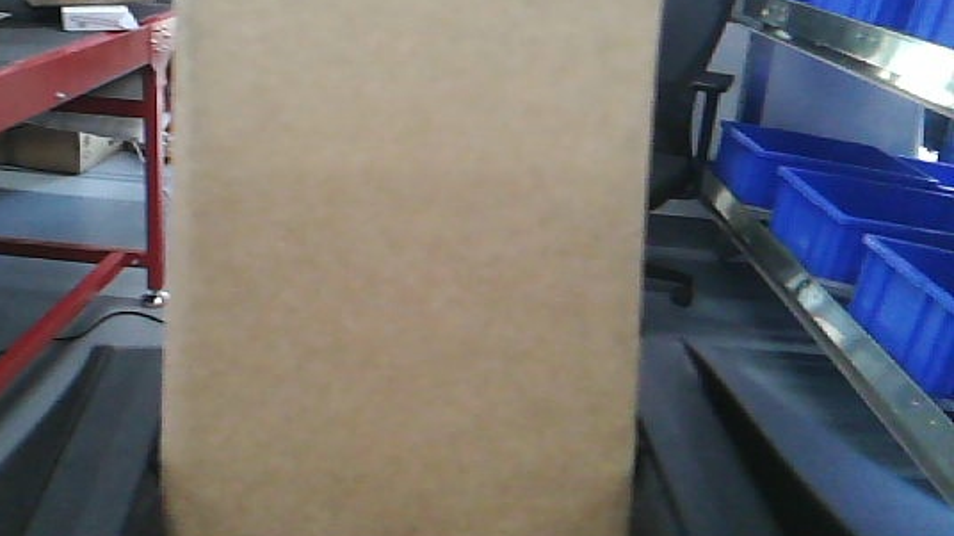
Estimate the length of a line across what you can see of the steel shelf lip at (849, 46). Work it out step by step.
True size ≈ 11.1 cm
Edges: (840, 69), (860, 21)
Size in pixels = √((860 - 840)² + (69 - 21)²) = 52 px
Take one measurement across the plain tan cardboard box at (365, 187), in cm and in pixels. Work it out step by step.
True size ≈ 4.4 cm
Edges: (178, 184), (645, 192)
Size in pixels = √((645 - 178)² + (192 - 184)²) = 467 px
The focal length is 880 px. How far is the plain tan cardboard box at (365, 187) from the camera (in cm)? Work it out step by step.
Distance = focal length · true size / size in pixels = 880 · 4.4 / 467 = 8.3 cm
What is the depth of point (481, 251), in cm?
8.4
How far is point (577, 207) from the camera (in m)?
0.083
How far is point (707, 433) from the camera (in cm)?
8.5
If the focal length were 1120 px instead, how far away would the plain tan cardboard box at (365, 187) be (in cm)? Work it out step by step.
Distance = focal length · true size / size in pixels = 1120 · 4.4 / 467 = 10.6 cm
